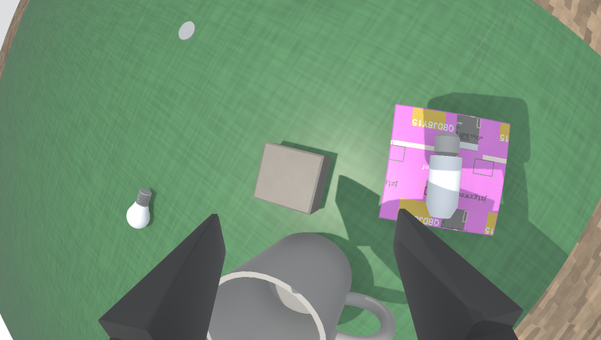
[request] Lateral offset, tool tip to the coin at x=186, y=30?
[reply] 0.121m left
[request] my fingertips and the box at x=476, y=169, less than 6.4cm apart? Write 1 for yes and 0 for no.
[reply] 0
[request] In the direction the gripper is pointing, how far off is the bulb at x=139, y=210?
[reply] 0.136m
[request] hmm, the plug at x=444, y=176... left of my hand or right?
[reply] Right
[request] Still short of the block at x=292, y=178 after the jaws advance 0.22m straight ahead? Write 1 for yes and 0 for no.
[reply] 0
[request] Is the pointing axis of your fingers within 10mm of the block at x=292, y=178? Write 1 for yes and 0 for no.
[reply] 0
